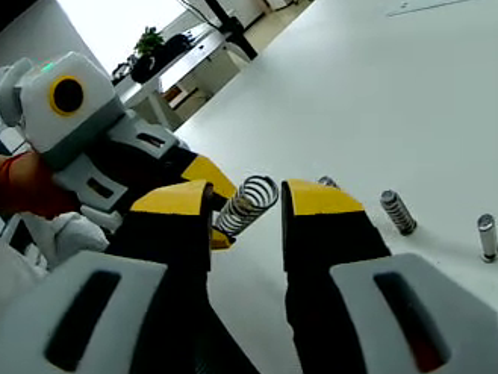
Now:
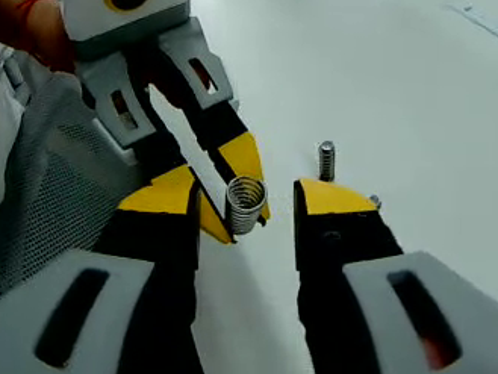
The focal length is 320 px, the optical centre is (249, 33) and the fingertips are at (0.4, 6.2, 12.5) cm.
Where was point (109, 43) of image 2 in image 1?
[71, 146]
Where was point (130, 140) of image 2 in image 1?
[111, 203]
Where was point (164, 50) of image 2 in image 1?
[116, 140]
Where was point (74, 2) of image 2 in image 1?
[29, 116]
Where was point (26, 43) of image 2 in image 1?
[16, 198]
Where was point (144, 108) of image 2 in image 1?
[115, 180]
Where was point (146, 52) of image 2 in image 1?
[103, 146]
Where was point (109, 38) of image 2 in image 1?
[70, 142]
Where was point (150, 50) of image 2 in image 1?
[106, 144]
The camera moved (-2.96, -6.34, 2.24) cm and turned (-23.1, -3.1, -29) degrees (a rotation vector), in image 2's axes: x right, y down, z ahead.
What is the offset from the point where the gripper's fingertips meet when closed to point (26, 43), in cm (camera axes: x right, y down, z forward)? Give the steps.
Same point in image 1: (16, 198)
Lens distortion: too large to triangulate
Depth ≈ 24.0 cm
Right of the camera ≈ -20.3 cm
Down from the camera ≈ 0.9 cm
From the fingertips = (right, down, depth) − fingertips = (-20.3, 0.9, 24.0) − (0.4, 6.2, 12.5) = (-20.7, -5.3, 11.5) cm
Is that point where the fingertips would close? no
